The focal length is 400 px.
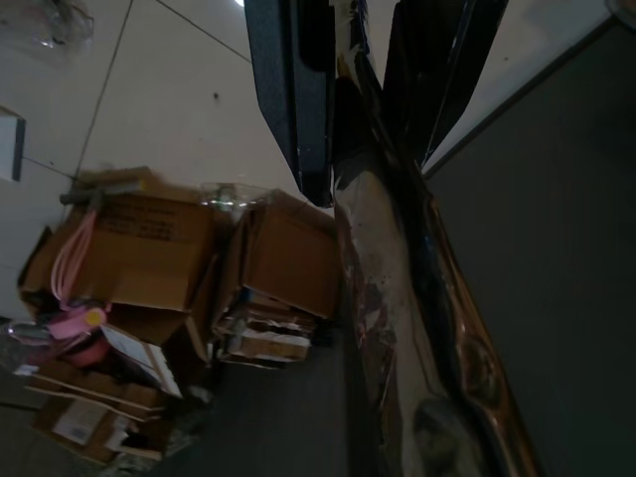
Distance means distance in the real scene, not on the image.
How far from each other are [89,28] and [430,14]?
37.09 inches

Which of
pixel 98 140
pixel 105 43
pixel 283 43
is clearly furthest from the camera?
pixel 98 140

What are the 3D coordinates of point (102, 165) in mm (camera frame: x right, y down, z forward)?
(-561, -212, 1028)

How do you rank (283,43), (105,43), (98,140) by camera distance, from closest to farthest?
1. (283,43)
2. (105,43)
3. (98,140)

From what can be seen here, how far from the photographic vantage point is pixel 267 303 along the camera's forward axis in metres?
1.001

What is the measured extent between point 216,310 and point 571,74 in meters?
0.964

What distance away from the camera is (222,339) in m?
1.063

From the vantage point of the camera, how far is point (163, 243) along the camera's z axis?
3.344 ft

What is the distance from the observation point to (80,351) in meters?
1.006

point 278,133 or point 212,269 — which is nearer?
point 278,133

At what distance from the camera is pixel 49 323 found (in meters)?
0.855

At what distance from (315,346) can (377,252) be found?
1.029m

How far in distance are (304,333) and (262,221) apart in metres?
0.313

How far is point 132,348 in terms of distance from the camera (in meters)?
0.949

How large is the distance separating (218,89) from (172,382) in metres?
0.704

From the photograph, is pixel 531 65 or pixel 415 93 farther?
pixel 531 65

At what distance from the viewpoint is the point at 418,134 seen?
0.078m

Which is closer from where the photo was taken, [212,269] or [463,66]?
[463,66]

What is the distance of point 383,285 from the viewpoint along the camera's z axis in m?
0.062

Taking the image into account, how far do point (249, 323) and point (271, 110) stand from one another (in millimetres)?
932

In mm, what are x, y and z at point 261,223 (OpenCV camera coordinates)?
(-145, -61, 1040)

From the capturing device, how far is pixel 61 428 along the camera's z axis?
961 millimetres

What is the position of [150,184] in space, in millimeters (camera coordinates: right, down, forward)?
(-455, -170, 1075)
